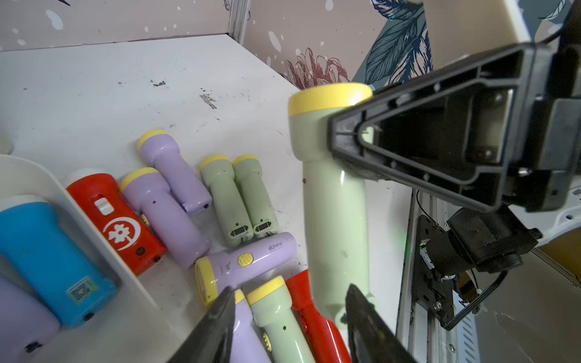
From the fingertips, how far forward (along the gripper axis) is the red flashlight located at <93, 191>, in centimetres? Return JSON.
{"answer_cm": 12.0}
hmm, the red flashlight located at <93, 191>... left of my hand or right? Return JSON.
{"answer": "left"}
